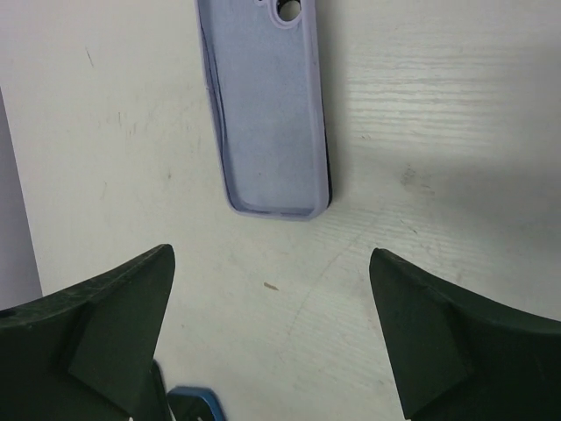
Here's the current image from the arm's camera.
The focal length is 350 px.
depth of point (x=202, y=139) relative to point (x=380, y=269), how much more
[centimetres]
12.4 centimetres.
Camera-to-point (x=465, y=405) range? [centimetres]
7.6 centimetres.
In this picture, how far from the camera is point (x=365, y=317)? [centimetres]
22.0 centimetres.
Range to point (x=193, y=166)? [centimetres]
26.8 centimetres.
